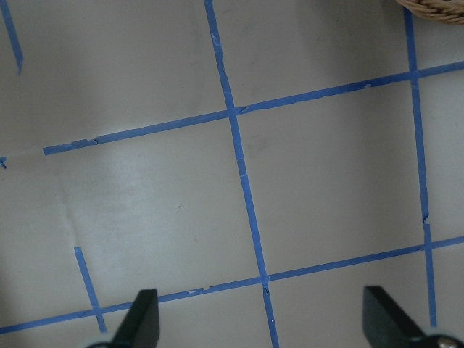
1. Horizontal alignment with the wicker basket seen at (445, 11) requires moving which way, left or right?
right
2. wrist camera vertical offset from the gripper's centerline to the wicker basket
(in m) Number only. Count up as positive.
0.202
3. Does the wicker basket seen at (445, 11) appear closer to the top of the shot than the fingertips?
yes
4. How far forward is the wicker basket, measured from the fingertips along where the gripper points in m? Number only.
0.204
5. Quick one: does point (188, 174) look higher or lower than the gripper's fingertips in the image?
higher
